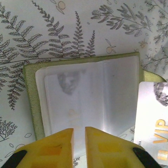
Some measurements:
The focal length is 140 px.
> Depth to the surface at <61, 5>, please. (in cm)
13.1 cm
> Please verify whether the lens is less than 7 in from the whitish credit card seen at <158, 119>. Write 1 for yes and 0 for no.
1
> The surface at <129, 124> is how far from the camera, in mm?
188 mm
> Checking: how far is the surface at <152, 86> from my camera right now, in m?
0.121 m
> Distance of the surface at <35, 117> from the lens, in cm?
13.0 cm
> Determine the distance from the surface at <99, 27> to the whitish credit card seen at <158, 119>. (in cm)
11.4 cm
